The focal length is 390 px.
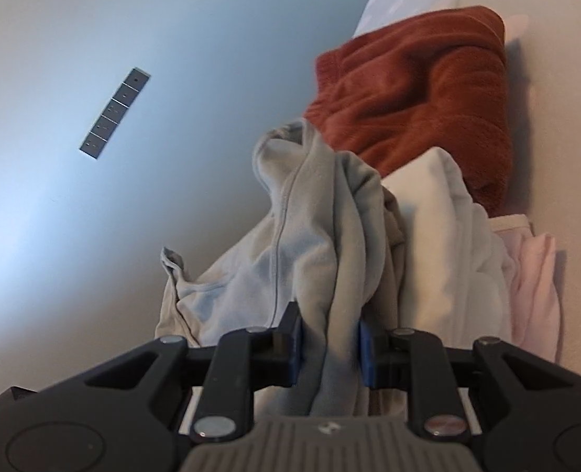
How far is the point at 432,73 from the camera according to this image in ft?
1.049

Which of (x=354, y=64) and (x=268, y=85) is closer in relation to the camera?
(x=354, y=64)

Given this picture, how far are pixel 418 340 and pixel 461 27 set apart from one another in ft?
1.146

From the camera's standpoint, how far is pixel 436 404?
62 millimetres

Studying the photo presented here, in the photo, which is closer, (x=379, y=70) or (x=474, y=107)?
(x=474, y=107)

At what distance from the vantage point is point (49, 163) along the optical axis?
1.363 meters

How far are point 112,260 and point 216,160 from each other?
0.618 metres

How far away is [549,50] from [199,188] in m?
1.472

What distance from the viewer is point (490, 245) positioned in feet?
0.587

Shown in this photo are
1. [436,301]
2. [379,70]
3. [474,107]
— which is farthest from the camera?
[379,70]

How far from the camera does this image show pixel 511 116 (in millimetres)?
339

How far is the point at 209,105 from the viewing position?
167.6 cm

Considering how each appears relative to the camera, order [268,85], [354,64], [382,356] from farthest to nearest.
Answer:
1. [268,85]
2. [354,64]
3. [382,356]

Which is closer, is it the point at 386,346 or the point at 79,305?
the point at 386,346

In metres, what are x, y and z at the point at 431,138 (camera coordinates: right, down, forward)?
(0.108, -0.076, 0.283)

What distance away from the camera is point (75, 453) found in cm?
4.7

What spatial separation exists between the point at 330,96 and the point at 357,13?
2194 mm

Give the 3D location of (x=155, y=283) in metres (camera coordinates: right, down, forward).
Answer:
(-0.551, 0.195, 1.524)

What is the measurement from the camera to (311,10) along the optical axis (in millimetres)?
1999

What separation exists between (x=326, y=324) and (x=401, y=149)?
21.2 cm

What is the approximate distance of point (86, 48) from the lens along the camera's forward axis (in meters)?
1.433

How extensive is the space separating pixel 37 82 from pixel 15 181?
17.01 inches

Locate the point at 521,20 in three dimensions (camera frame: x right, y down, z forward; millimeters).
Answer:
(291, -277, 384)
